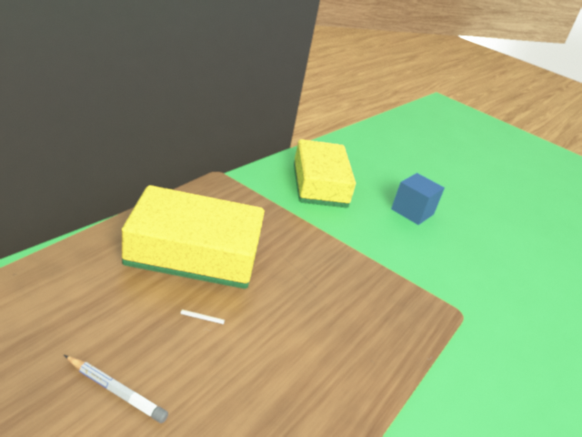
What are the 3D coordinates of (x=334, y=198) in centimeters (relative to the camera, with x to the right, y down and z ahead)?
(4.7, -2.1, 59.4)

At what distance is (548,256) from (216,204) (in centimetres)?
37.2

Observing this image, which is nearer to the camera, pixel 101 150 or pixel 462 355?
pixel 462 355

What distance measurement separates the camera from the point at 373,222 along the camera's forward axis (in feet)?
1.933

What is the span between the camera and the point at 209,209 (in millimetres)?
481

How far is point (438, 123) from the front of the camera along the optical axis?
2.803 ft

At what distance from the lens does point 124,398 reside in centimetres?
35.3

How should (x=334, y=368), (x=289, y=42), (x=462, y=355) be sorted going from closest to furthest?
(x=334, y=368) < (x=462, y=355) < (x=289, y=42)

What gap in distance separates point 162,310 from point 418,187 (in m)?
0.314

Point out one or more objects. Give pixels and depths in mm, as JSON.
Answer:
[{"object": "sponge", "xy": [192, 237], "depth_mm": 445}, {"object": "pencil", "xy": [120, 390], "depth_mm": 354}, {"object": "block", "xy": [417, 198], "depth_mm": 590}]

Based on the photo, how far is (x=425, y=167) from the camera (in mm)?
721

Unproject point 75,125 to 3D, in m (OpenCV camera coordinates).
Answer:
(-0.316, -0.137, 0.793)

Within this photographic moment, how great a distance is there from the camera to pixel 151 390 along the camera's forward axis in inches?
14.46

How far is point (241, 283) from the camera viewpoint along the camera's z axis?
18.13 inches

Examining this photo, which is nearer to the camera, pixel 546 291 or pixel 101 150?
pixel 546 291

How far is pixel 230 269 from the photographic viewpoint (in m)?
0.452

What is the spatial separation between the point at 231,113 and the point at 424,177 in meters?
0.531

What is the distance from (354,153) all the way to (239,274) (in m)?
0.320
